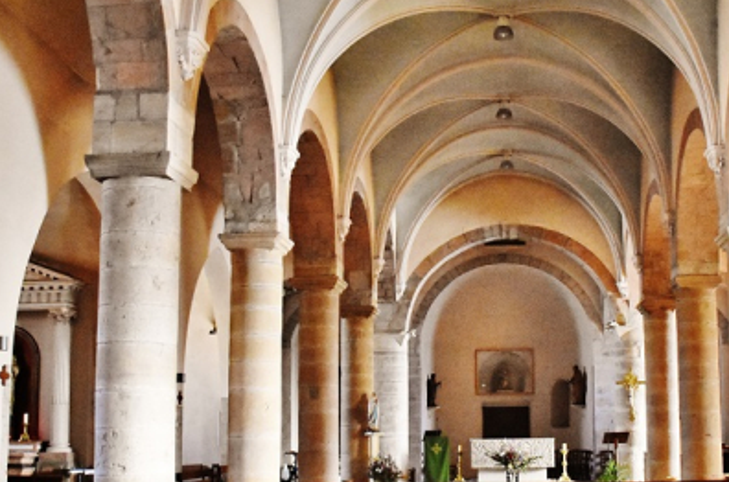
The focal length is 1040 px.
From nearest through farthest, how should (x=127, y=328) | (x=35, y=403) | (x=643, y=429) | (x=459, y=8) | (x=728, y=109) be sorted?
(x=127, y=328)
(x=728, y=109)
(x=459, y=8)
(x=35, y=403)
(x=643, y=429)

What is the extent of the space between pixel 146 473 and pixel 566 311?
2494 cm

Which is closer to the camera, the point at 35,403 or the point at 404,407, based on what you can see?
the point at 35,403

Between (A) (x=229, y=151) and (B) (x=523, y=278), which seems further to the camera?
(B) (x=523, y=278)

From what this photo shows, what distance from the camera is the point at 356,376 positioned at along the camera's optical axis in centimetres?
2017

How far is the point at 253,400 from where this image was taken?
12056 mm

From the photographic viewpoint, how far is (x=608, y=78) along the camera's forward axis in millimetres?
15646

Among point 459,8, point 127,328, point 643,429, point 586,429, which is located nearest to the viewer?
point 127,328

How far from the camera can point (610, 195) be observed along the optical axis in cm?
2207

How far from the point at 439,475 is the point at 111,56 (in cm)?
1806

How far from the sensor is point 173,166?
8.46 meters

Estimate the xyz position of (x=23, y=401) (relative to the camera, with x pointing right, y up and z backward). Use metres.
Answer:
(-5.73, -2.73, -18.08)

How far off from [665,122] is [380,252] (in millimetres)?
6540

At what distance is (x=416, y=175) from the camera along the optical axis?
20.7 meters

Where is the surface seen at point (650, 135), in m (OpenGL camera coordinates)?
(4.38, 1.62, -15.75)

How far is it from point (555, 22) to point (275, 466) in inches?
300

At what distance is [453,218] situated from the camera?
81.2ft

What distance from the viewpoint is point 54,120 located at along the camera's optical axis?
12.1 m

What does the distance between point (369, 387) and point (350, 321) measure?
1387 mm

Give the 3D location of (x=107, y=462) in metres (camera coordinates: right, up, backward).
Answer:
(-1.94, -1.69, -8.06)

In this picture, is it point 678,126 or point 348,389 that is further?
point 348,389

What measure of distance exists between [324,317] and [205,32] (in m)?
7.30

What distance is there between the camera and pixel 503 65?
55.6ft
